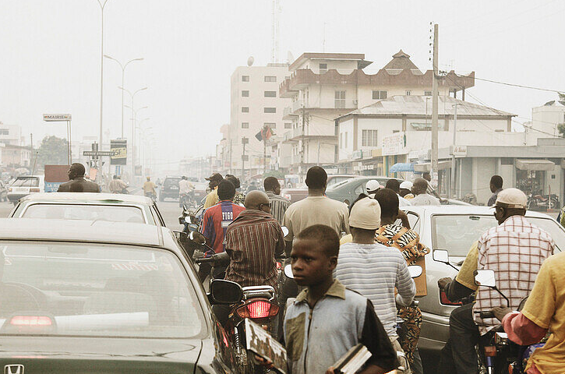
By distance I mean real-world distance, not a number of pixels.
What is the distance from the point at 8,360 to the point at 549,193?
1867 inches

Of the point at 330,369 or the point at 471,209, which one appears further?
the point at 471,209

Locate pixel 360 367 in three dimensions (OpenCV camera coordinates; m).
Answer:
(0.30, 0.69, 3.26)

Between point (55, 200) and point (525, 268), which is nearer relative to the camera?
point (525, 268)

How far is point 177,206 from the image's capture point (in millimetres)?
56467

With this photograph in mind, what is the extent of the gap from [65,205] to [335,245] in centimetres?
512

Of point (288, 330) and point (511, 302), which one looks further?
point (511, 302)

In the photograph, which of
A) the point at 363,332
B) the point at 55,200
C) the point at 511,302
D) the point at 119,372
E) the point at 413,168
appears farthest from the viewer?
the point at 413,168

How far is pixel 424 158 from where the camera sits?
4937 cm

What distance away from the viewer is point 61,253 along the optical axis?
370 centimetres

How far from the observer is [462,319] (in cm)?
610

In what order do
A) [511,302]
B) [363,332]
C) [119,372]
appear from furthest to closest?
[511,302] → [363,332] → [119,372]

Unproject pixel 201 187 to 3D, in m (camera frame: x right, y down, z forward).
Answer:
(-5.45, 0.03, 57.50)

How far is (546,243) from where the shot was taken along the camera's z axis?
5.50 meters

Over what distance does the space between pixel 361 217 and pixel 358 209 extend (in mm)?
53

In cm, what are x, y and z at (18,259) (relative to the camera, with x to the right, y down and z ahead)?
(-113, 31, 365)

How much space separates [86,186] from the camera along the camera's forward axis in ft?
37.3

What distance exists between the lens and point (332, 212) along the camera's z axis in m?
8.37

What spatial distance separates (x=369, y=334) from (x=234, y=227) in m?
3.91

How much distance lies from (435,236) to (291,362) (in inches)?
192

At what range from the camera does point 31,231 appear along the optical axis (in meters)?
3.85

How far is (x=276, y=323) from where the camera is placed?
6.94 metres

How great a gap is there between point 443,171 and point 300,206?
1797 inches
